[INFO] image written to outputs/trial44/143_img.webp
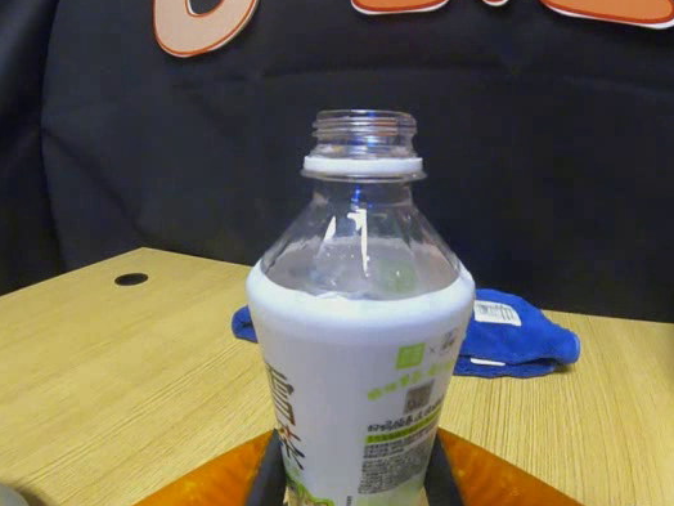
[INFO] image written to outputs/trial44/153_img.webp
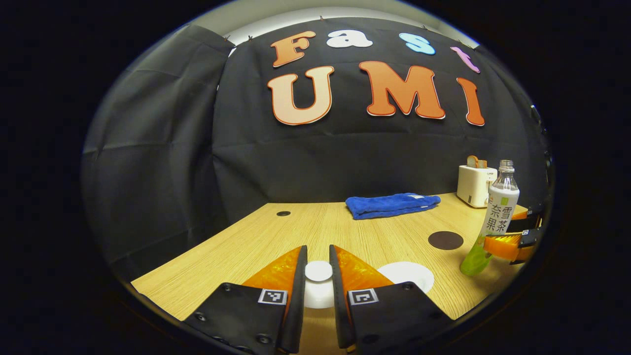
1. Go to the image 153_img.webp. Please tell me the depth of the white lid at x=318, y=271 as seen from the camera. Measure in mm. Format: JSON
{"answer_mm": 99}
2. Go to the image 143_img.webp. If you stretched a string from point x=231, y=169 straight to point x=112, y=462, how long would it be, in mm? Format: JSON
{"answer_mm": 515}
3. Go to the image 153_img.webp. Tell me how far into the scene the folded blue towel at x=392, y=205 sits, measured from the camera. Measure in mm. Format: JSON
{"answer_mm": 520}
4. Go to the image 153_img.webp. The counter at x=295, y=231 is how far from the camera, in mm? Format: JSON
{"answer_mm": 456}
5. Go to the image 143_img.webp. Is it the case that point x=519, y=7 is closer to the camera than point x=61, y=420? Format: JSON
{"answer": false}
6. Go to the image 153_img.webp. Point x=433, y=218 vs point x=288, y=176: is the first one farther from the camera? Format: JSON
{"answer": false}
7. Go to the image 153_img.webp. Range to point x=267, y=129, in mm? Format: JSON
{"answer_mm": 695}
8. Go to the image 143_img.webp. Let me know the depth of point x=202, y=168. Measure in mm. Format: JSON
{"answer_mm": 660}
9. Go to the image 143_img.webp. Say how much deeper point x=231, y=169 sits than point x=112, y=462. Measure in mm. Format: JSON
{"answer_mm": 401}
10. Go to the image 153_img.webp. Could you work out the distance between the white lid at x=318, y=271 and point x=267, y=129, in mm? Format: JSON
{"answer_mm": 729}
